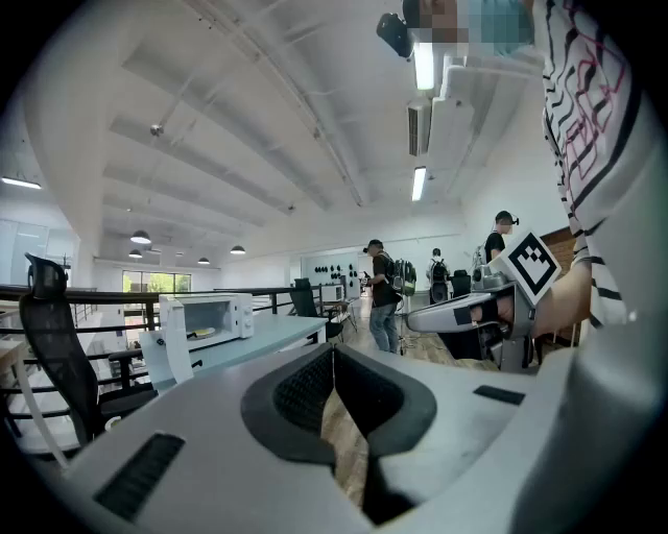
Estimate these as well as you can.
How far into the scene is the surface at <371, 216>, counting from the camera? approximately 478 centimetres
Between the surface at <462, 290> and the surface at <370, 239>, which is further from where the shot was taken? the surface at <370, 239>
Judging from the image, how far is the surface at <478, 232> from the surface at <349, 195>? approximately 375 centimetres
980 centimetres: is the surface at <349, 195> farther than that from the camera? nope
